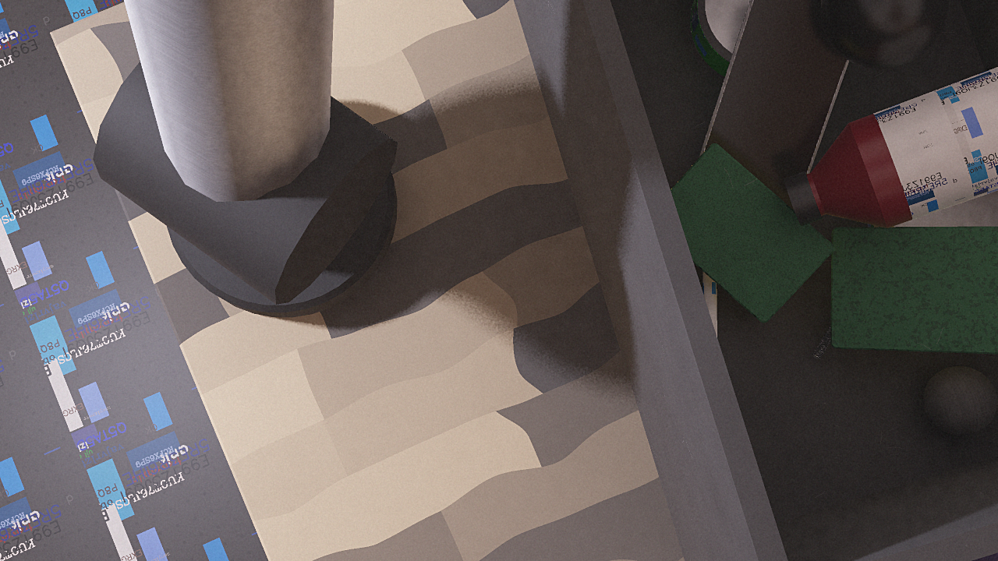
In the depth comparison of the bottle located at x=907, y=159 and the spot at pixel x=153, y=245, the closer one is the bottle located at x=907, y=159.
Along the camera's viewing axis, the phone located at x=777, y=92 is 734 millimeters out.
Relative to the camera, the sponge located at x=745, y=234 sits at a depth of 714 millimeters.
Looking at the spot at pixel x=709, y=509 and the spot at pixel x=496, y=258, the one further back is the spot at pixel x=496, y=258.
The estimated distance from the sponge located at x=745, y=234 to the bottle located at x=907, y=159 is 108 millimeters.
The estimated depth of the spot at pixel x=840, y=230 from the camera is 718 millimeters.
The 3D distance between the spot at pixel x=496, y=258 and the phone located at x=777, y=92 comes to 205 millimeters.
Measured from the camera, the spot at pixel x=825, y=187 is 675 millimeters away.
